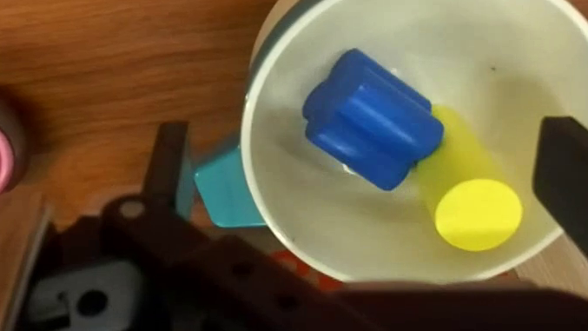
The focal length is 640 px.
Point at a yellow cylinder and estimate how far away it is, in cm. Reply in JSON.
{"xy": [473, 203], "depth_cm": 21.0}
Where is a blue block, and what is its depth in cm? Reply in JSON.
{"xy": [373, 125], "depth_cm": 23.3}
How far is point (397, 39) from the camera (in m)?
0.25
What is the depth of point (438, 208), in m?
0.21
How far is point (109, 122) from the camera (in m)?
0.28
